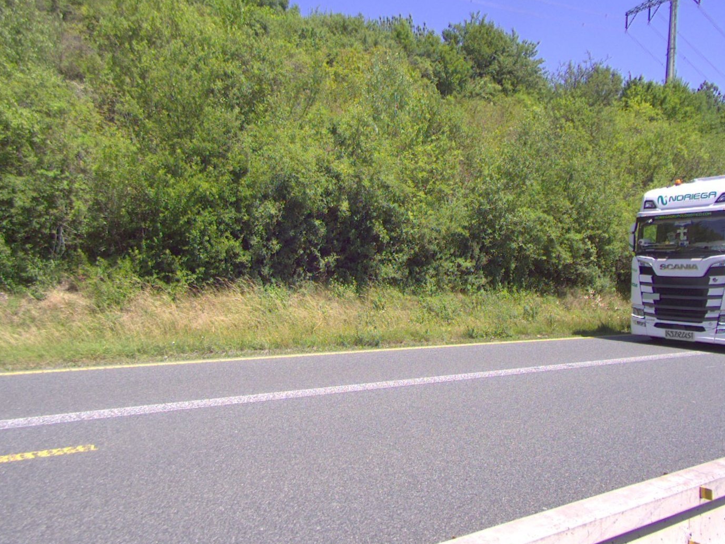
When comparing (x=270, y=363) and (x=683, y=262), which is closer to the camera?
(x=270, y=363)

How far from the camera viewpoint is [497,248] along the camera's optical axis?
18.6m

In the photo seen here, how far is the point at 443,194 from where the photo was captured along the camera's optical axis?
64.2 ft

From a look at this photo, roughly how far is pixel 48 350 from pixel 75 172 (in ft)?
15.3

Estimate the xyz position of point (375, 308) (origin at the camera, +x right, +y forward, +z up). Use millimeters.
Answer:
(312, 14152, -960)

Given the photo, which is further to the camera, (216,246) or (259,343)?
(216,246)

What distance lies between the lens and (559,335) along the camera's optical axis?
1328 centimetres

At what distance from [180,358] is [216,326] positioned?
2227 mm

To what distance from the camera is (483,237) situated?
1734 centimetres

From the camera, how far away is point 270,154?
509 inches

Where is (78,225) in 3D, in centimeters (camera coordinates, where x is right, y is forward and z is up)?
(-643, 1126, 102)

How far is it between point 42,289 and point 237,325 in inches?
160

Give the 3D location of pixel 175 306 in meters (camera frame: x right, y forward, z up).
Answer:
(-4.02, 10.85, -0.70)

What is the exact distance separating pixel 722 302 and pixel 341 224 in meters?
9.16

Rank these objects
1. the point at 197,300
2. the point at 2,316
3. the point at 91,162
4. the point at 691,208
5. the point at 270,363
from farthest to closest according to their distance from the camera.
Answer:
the point at 691,208 > the point at 197,300 > the point at 91,162 > the point at 2,316 > the point at 270,363

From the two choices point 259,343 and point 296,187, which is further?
point 296,187

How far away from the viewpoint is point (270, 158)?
13.1m

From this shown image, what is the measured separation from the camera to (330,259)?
14.2 m

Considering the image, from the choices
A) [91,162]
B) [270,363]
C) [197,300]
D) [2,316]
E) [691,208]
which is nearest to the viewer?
[270,363]

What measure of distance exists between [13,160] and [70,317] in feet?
12.4

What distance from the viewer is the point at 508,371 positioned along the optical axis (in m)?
8.23

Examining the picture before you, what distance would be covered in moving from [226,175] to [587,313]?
1170cm

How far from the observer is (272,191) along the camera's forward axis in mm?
13178
